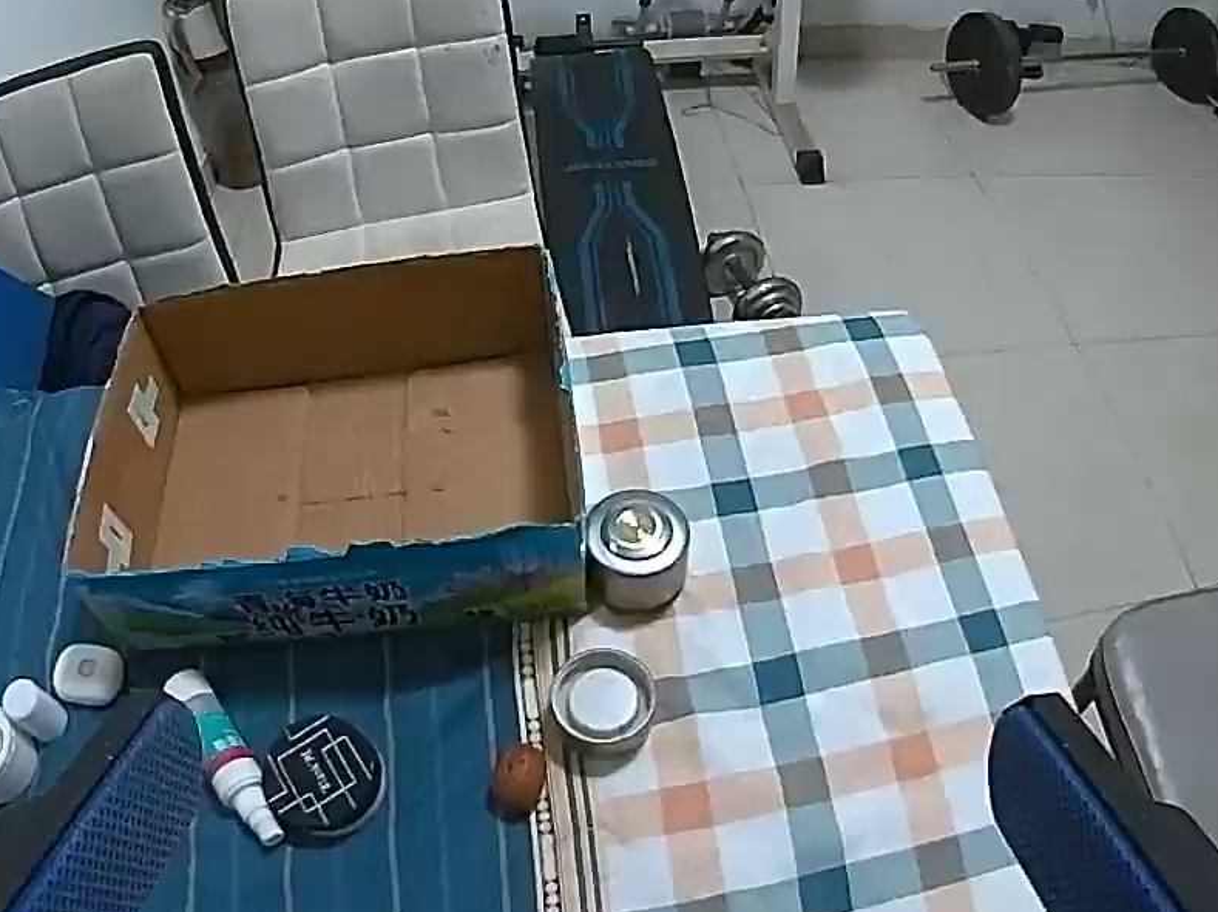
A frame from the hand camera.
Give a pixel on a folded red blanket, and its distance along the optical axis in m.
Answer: Folded red blanket not visible
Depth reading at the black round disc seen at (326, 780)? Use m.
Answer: 0.536
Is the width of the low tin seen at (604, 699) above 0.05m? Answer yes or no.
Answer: Yes
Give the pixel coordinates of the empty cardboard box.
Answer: (91, 491)
